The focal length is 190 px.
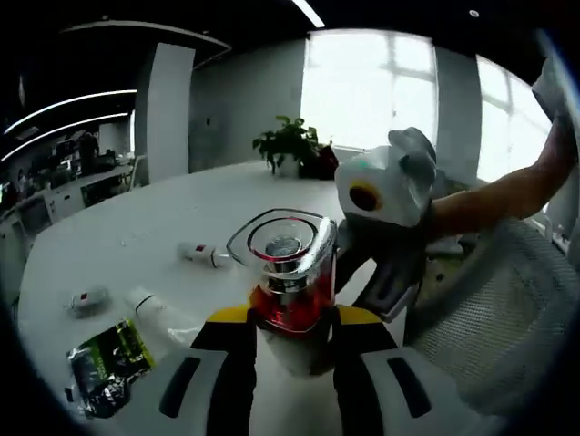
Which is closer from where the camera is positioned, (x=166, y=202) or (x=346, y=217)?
(x=346, y=217)

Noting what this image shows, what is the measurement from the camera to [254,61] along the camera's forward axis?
7.313ft

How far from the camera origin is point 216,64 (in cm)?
246.8

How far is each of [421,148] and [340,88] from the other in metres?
2.486

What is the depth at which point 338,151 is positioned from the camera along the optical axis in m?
2.245

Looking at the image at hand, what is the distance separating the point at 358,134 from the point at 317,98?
71.8cm

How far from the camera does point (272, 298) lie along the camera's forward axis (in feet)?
0.249

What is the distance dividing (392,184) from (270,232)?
0.084 meters

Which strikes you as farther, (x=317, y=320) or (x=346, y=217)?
(x=346, y=217)

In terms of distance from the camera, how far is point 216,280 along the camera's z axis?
0.952 feet

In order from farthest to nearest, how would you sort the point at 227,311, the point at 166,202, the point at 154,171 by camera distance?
the point at 154,171
the point at 166,202
the point at 227,311

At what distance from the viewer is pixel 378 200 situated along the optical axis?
0.123m

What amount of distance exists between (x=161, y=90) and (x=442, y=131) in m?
3.650

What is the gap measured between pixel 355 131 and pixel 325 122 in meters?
0.402

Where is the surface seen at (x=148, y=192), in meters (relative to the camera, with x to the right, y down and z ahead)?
(-0.683, -0.125, 0.747)

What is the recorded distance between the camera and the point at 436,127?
158.7 centimetres

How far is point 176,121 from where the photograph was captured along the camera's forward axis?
7.293ft

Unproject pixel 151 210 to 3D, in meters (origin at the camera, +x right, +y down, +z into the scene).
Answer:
(-0.481, -0.027, 0.546)

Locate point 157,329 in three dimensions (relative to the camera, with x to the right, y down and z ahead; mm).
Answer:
(-177, 147, 180)

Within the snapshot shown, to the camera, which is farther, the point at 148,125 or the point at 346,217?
the point at 148,125

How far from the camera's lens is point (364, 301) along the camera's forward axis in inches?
4.87

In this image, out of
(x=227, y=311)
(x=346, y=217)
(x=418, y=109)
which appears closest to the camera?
(x=227, y=311)

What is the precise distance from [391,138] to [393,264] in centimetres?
9.6
